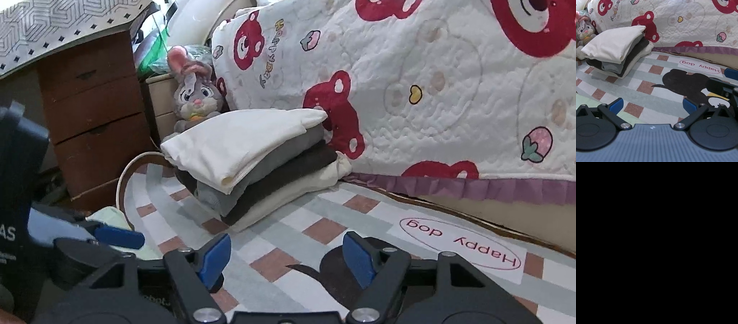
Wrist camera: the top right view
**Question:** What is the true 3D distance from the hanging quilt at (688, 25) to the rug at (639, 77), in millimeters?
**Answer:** roughly 424 mm

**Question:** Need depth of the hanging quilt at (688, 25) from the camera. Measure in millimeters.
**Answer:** Around 462 mm.

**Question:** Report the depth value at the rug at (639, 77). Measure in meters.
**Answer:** I'd say 0.453 m.

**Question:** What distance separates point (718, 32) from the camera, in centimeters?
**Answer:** 41.2 cm, roughly.

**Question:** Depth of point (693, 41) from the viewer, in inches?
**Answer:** Depth: 20.3 in.

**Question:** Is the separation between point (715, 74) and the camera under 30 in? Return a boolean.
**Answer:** True

